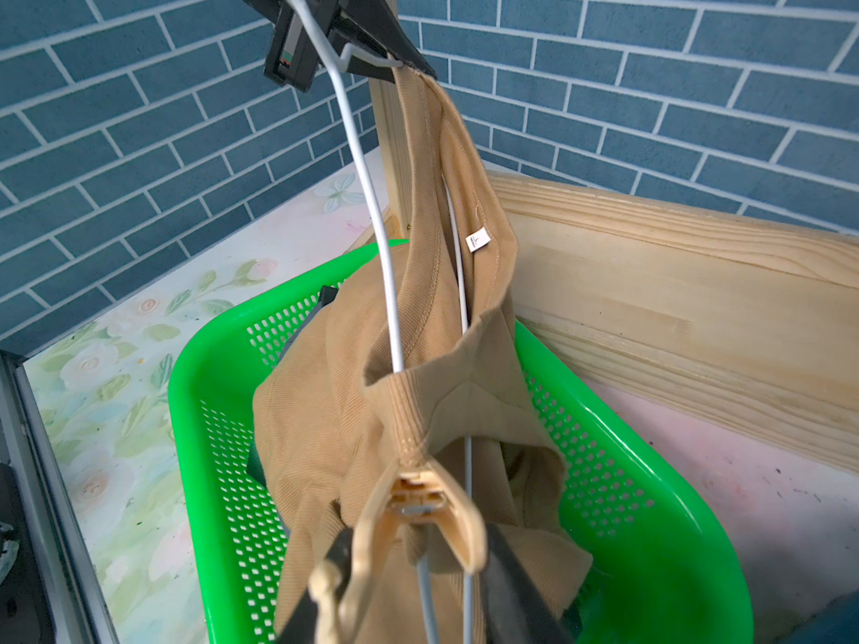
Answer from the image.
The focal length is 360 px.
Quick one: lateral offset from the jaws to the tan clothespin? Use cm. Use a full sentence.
Relative to the jaws, the side-to-side position of the tan clothespin is 0.3cm to the left.
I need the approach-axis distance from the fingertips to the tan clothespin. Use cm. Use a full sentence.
Measured along the approach axis, the fingertips are short of the tan clothespin by 0.6cm.
